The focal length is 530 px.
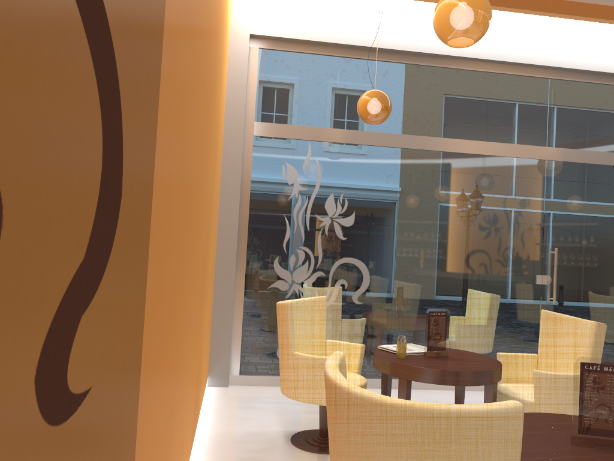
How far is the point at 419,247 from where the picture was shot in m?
5.57

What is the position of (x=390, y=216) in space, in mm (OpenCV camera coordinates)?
(871, -147, 5539)

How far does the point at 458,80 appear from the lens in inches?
224

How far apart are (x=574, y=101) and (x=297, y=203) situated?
3283 millimetres

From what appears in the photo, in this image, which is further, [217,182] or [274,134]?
[274,134]

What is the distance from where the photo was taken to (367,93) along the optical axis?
4493 mm

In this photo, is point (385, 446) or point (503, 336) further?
point (503, 336)

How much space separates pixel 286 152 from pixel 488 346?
2.95 metres

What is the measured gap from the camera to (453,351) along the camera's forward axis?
3982 mm

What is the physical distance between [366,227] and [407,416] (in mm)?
4168

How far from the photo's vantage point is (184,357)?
7.72ft

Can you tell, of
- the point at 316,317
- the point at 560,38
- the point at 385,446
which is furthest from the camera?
the point at 560,38

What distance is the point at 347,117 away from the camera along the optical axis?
5.51 m

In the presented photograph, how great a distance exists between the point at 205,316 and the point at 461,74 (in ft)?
12.3

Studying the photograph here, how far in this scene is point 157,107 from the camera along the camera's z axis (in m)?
1.23

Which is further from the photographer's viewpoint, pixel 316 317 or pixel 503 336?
pixel 503 336

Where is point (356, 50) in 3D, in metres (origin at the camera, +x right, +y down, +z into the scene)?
(0.51, -1.88, 5.54)

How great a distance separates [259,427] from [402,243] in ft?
7.96

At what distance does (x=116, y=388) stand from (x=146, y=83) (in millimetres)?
590

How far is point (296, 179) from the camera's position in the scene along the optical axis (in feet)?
17.8

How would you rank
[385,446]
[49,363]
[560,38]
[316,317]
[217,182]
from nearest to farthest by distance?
[49,363]
[385,446]
[316,317]
[217,182]
[560,38]

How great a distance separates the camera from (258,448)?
11.9 ft

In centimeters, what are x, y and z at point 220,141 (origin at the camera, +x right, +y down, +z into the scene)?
(-78, -81, 481)
